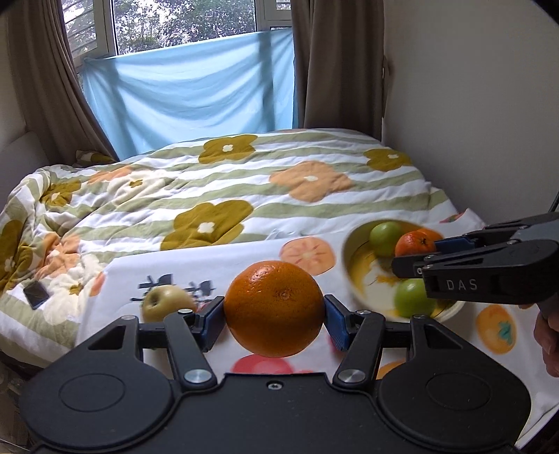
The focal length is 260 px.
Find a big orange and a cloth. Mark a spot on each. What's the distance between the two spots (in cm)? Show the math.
Big orange: at (274, 305), depth ≈ 12.3 cm
Cloth: at (338, 37), depth ≈ 103.8 cm
Difference across the image ≈ 117.0 cm
Depth difference = 103.8 - 12.3 = 91.5 cm
Straight-line distance = sqrt(difference across the image^2 + depth difference^2) = sqrt(117.0^2 + 91.5^2) = 148.5 cm
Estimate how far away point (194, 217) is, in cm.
80.2
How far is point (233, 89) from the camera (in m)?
1.355
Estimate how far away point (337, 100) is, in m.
1.325
